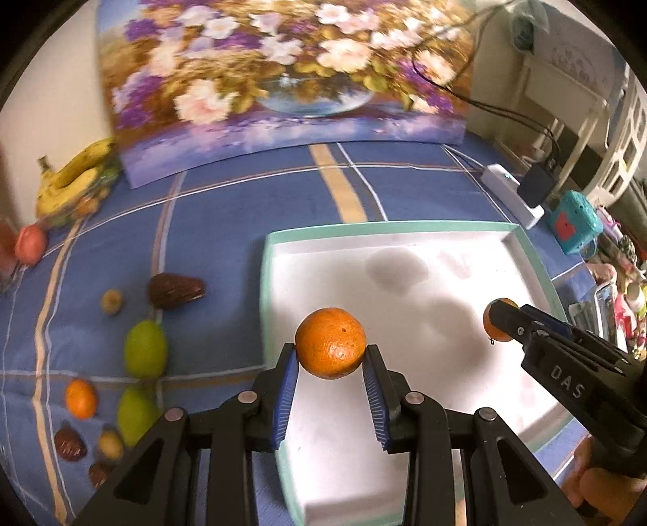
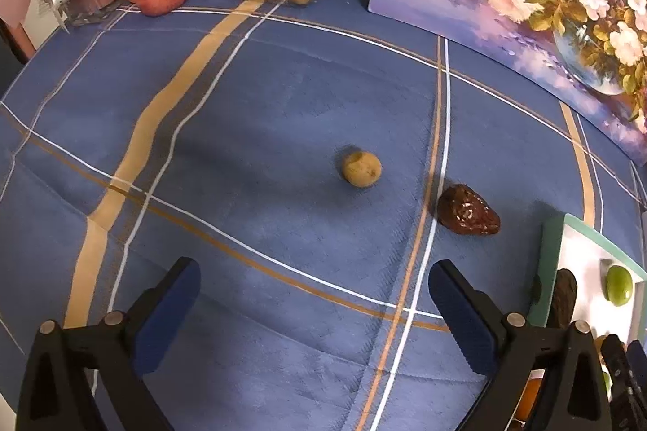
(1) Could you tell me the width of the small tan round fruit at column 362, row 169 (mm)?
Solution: 29 millimetres
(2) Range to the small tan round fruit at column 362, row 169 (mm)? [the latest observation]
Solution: 182 millimetres
